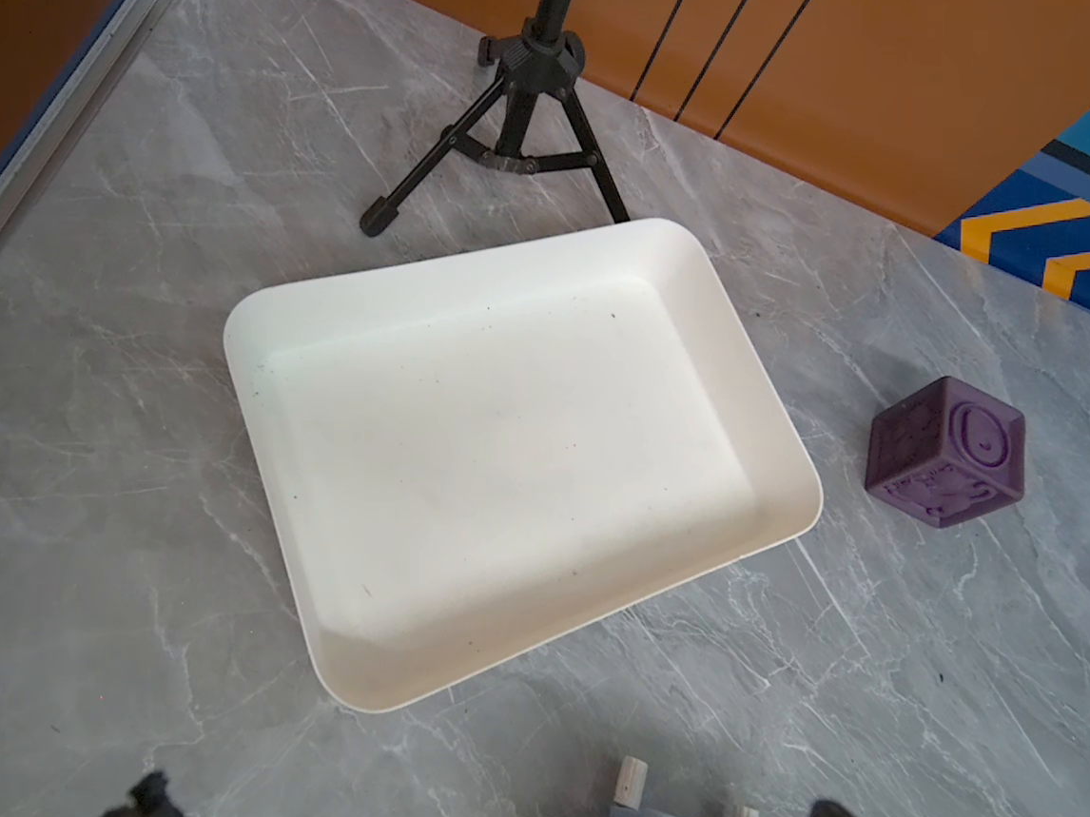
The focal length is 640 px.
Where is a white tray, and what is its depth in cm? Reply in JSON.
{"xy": [526, 439], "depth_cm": 35.1}
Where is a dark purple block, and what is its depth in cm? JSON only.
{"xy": [944, 463], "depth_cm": 35.7}
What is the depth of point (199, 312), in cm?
33.2
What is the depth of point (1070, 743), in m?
0.38
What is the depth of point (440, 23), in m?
0.45
